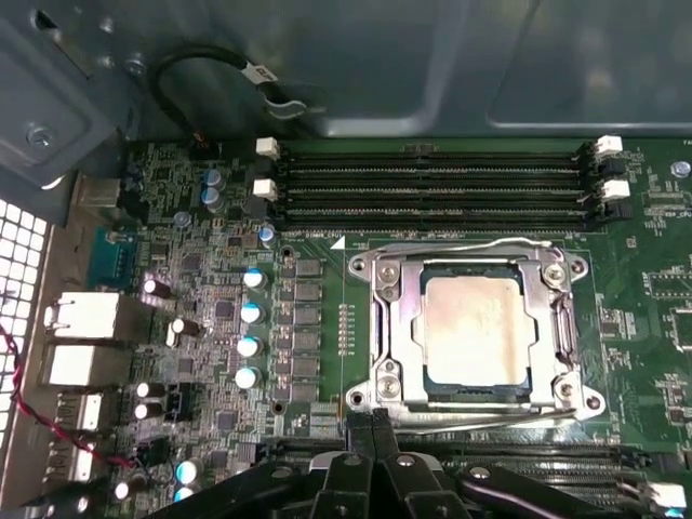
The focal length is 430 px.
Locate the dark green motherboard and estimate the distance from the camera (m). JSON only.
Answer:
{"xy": [314, 323], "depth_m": 0.178}

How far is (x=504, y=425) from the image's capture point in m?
0.167

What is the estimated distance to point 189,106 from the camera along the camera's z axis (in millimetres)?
183

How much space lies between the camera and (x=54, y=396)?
0.160m

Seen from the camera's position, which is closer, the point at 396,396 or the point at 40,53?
the point at 40,53

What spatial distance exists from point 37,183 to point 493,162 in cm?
18.4

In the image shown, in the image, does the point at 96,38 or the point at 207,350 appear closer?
the point at 96,38

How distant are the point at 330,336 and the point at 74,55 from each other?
0.133m

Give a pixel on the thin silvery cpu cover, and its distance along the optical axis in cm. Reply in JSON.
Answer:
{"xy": [394, 323], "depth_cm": 17.6}

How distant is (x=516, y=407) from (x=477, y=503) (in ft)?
0.241

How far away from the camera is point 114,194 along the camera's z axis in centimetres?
17.5

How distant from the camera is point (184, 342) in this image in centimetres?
18.3

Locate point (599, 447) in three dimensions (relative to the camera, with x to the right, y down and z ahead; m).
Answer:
(0.099, 0.071, 0.164)

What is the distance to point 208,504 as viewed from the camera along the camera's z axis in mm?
92

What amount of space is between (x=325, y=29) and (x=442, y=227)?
9.2 cm

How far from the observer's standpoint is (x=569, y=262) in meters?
0.183

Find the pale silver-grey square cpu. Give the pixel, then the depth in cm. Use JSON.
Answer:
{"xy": [473, 328], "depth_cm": 17.2}

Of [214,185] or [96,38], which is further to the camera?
[214,185]

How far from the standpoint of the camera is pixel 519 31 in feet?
0.469

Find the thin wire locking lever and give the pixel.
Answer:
(466, 407)

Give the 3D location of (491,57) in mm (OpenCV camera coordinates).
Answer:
(54, -75, 155)
